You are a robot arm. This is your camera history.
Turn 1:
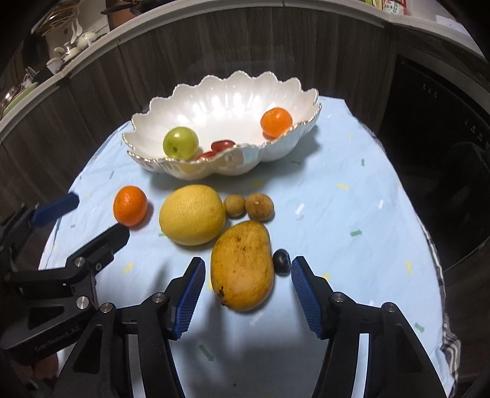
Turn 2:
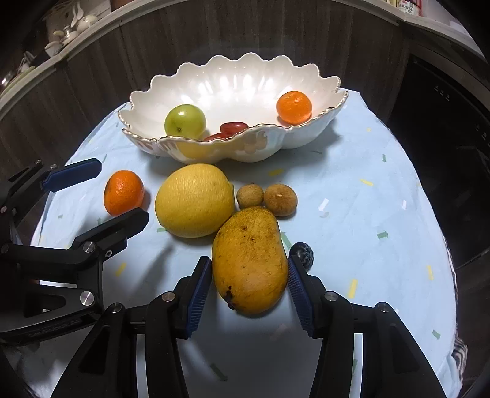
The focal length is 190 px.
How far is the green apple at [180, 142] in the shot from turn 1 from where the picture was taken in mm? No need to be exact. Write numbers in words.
two hundred eleven millimetres
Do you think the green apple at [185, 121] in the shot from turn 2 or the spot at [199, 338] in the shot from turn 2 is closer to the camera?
the spot at [199, 338] in the shot from turn 2
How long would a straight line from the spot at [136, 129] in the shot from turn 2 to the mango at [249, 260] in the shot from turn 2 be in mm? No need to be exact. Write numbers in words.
one hundred eighty-eight millimetres
